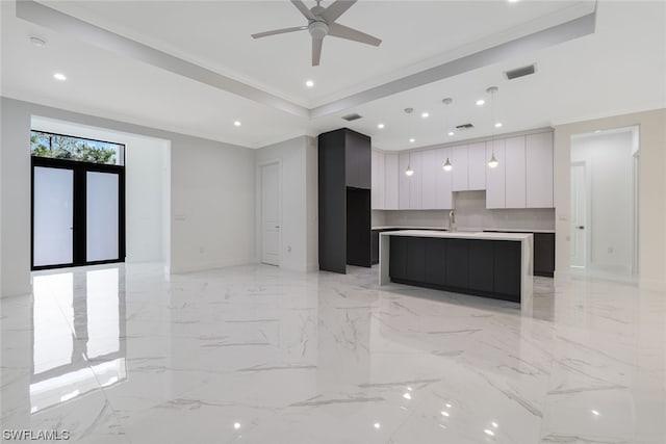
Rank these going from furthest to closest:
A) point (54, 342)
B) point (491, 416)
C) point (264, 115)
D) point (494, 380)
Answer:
point (264, 115) > point (54, 342) > point (494, 380) > point (491, 416)

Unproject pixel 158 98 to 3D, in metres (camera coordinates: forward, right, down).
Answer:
(4.50, -2.54, -1.80)

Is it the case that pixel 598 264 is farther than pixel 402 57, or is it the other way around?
pixel 598 264

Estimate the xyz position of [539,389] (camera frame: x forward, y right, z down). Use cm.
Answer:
(197, 132, 107)

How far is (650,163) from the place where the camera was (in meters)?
4.69

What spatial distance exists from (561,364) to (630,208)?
581cm

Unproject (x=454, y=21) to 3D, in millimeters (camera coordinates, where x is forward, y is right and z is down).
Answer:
(3059, 1201, -1990)

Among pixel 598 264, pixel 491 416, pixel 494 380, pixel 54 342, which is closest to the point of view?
pixel 491 416

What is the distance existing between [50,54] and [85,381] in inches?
134

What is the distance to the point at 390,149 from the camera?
7754 millimetres

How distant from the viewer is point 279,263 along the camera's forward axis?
6711 millimetres

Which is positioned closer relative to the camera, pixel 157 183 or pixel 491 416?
pixel 491 416

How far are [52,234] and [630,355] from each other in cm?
920

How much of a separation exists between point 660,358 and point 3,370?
4877mm

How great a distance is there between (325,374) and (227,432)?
2.47 feet

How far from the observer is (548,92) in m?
4.19

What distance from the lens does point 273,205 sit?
22.9 ft

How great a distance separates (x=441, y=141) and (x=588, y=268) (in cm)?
408

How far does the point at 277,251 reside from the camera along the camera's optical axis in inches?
272

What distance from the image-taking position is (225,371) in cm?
220

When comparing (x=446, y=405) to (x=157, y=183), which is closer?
(x=446, y=405)

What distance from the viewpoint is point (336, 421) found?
1664 millimetres

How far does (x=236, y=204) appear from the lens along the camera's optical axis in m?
7.06
